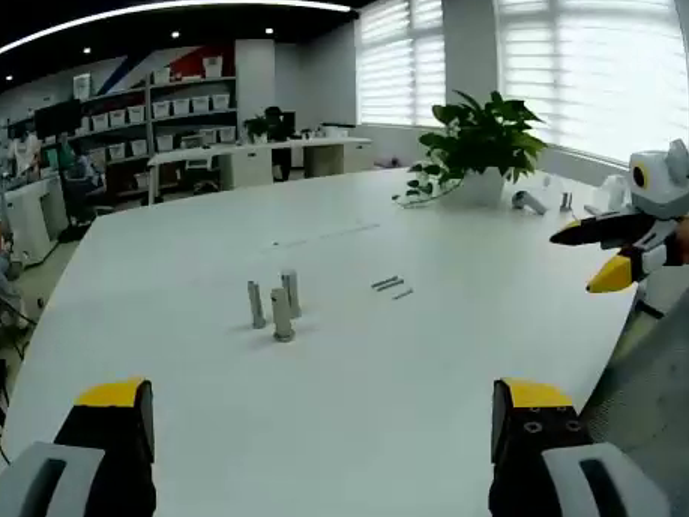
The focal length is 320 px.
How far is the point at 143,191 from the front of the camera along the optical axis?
4181 millimetres

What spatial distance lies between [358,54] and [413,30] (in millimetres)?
1186

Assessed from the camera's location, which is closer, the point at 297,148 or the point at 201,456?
the point at 201,456

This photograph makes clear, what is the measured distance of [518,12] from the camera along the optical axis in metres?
1.78

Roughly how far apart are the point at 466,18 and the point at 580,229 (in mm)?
3124

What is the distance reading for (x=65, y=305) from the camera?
380mm

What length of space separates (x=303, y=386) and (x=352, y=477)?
0.370 feet

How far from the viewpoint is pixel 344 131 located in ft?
12.71

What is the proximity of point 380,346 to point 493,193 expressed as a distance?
0.74 m

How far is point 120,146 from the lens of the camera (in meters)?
3.86

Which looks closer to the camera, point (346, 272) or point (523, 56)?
point (346, 272)

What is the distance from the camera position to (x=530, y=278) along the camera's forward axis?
0.50 metres

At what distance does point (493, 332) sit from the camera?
374 mm

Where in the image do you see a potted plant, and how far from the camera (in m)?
(476, 142), 0.823 m

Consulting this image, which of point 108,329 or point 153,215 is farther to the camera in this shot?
point 153,215

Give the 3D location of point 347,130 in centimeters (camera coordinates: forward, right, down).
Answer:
(397.5, 6.1, -170.3)

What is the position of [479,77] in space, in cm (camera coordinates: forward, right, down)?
(240.7, 129.7, -165.0)

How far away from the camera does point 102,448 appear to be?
0.177ft
